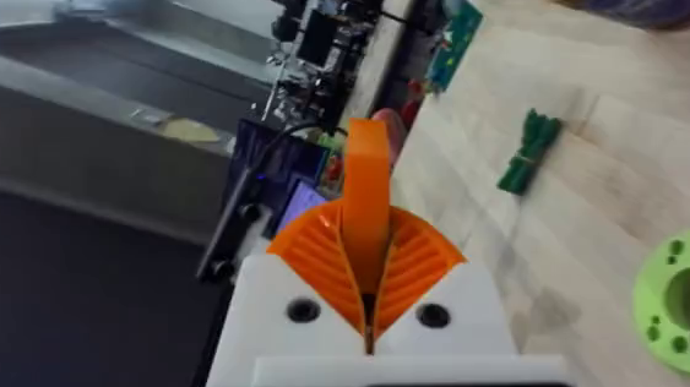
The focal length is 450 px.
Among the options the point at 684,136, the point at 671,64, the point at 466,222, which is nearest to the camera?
the point at 684,136

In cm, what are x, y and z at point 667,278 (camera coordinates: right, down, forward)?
(20.9, 5.5, 28.4)

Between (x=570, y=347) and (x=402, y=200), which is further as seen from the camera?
(x=402, y=200)

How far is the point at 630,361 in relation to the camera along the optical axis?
0.316 metres

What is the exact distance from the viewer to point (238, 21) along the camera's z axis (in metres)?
4.997

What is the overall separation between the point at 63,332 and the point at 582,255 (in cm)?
101.5

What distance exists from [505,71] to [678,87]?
32.5 centimetres

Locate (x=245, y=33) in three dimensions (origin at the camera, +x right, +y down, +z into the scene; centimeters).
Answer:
(-111.4, -180.3, 504.7)

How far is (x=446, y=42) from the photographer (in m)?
0.907

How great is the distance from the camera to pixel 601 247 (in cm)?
37.3

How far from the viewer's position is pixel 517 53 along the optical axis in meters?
0.629

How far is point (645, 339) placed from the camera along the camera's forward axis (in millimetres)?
288

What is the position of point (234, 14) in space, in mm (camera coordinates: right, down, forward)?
(-1218, -1990, 4961)

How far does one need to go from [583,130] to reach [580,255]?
0.422 ft

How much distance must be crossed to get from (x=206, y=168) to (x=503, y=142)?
1.715 m

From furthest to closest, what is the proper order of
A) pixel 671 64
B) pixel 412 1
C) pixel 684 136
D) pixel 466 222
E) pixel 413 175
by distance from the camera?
pixel 412 1, pixel 413 175, pixel 466 222, pixel 671 64, pixel 684 136

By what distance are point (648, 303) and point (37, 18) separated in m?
5.123

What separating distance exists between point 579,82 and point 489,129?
0.599ft

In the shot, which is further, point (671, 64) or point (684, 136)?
point (671, 64)

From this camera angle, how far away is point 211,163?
2.090m

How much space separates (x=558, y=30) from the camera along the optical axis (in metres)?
0.540

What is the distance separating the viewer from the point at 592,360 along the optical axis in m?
0.348

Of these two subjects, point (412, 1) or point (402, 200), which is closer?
point (402, 200)
